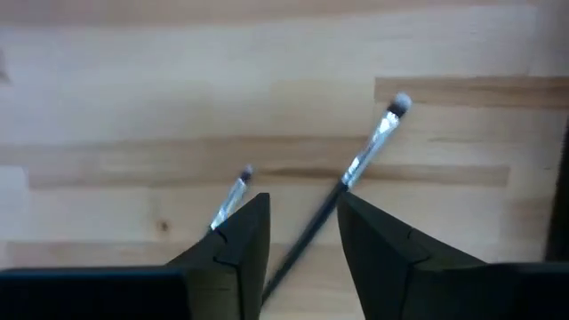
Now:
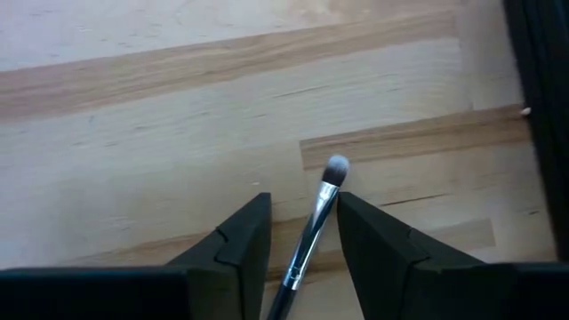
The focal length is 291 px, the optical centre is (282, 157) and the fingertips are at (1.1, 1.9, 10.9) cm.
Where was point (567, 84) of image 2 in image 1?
out of view
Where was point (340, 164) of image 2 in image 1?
[404, 101]
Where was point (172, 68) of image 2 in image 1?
out of view
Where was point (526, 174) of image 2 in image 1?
[553, 137]
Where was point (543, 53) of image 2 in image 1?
out of view
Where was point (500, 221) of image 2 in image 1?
[517, 170]
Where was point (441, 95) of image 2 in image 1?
[507, 56]
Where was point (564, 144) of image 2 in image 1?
out of view
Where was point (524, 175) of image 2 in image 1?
[551, 138]
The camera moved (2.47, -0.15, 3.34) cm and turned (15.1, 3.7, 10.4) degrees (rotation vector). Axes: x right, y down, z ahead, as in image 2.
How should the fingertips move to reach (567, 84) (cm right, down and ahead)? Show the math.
Same point in image 1: out of view, so can't triangulate
Depth by eye ≈ 10.5 cm
Right of the camera = (x - centre x) × depth / focal length = (567 - 282) × 10.5 / 291 = 10.3 cm
Down from the camera = (y - centre y) × depth / focal length = (84 - 157) × 10.5 / 291 = -2.6 cm
From the fingertips = (right, down, depth) - fingertips = (10.3, -2.6, 10.5) - (1.1, 1.9, 10.9) = (9.2, -4.5, -0.4) cm
Between the fingers? no
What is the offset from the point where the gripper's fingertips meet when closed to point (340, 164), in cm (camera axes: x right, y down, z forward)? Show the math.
Same point in image 1: (404, 101)
Lens distortion: small
Corrected for the turn = (404, 101) rotated by (-15.1, -3.7, -10.4) degrees = (375, 160)
Shift in x = 375 - 340 = 35 px
Pixels from centre = 375 - 282 = 93 px
Depth = (focal length × move right - pixels from centre × move ahead) / shift = (291 × 2.47 - 93 × 3.34) / 35 = (718.77 - 310.62) / 35 = 408.15 / 35 = 11.7 cm
Right of the camera = (x - centre x) × depth / focal length = (340 - 282) × 11.7 / 291 = 2.3 cm
Down from the camera = (y - centre y) × depth / focal length = (164 - 157) × 11.7 / 291 = 0.3 cm
From the fingertips = (right, down, depth) - fingertips = (2.3, 0.3, 11.7) - (1.1, 1.9, 10.9) = (1.2, -1.6, 0.8) cm
Between the fingers? maybe
